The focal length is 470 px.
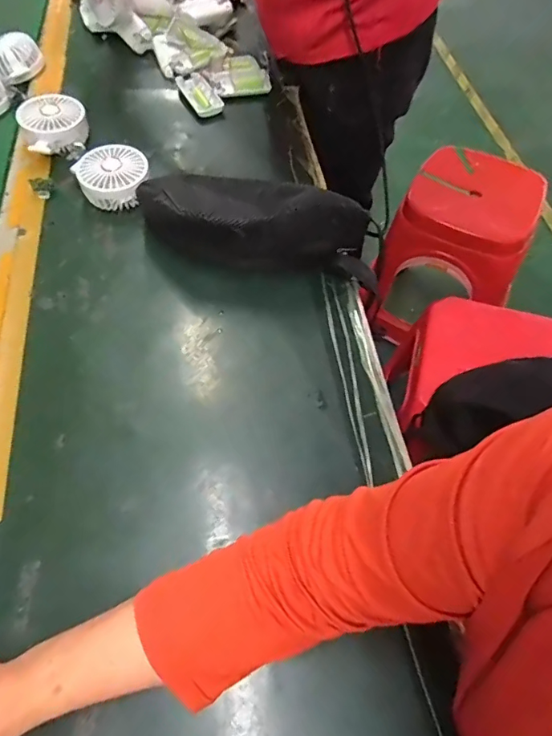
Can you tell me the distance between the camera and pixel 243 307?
21.43 inches

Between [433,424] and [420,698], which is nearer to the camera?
[420,698]

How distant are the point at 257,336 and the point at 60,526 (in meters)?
0.269

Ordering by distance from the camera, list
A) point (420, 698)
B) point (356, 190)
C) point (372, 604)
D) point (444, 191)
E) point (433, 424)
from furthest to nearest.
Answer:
point (444, 191) → point (356, 190) → point (433, 424) → point (420, 698) → point (372, 604)

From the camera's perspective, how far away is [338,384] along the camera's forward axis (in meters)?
0.492

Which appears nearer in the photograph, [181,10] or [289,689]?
[289,689]

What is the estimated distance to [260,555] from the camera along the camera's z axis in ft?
1.138

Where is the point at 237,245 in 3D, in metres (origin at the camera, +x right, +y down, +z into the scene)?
(-0.046, -0.144, 0.541)

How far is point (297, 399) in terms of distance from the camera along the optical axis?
1.611 feet

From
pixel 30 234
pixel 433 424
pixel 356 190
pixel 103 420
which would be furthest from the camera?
pixel 356 190

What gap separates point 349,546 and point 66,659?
0.212 m

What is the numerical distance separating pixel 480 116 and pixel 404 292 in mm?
968

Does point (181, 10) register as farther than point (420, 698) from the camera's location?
Yes

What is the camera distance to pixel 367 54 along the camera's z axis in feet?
2.130

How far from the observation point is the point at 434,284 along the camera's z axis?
1.396 m

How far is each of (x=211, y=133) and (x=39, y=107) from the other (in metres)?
0.232

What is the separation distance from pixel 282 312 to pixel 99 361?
0.209m

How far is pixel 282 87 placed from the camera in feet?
2.504

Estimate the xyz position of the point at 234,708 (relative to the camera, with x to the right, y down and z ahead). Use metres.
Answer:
(-0.032, 0.265, 0.371)

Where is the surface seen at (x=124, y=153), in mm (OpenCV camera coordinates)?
(-195, -276, 592)

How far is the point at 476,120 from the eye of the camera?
1.864m

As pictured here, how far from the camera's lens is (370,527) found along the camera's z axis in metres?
0.297

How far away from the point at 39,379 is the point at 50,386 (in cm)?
1.5
